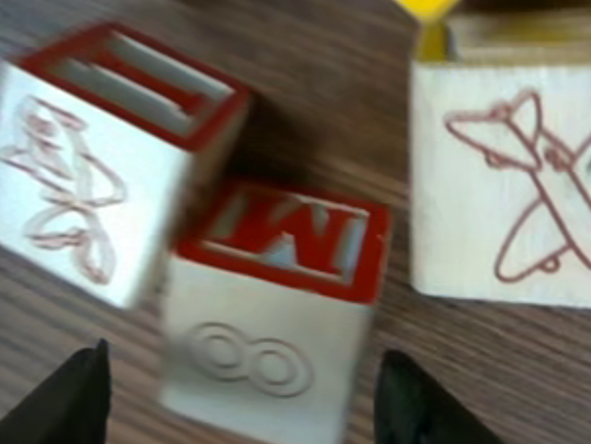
the white cube at 558,96 depth (from camera) - 0.066 metres
the red-and-white cube at 276,263 width, estimated - 0.029 metres
